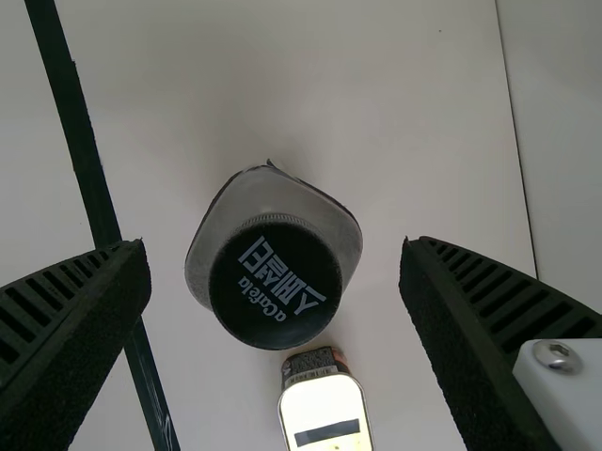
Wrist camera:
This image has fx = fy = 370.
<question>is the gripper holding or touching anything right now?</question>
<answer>no, its fingers are open and don't seem to be touching anything.</answer>
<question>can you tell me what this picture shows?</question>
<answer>it's a view from above of a black-capped bottle and a small shiny-topped object on a pale surface, with open dark gripper fingers on either side.</answer>
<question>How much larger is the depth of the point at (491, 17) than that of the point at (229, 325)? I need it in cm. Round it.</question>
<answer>16 cm</answer>
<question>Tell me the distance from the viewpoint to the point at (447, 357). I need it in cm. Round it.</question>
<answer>8 cm</answer>
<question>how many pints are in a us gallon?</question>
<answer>8 pints</answer>
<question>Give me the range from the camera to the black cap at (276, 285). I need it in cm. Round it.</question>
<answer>11 cm</answer>
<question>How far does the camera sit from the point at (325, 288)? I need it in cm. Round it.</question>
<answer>11 cm</answer>
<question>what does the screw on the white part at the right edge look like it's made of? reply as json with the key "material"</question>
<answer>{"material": "metal"}</answer>
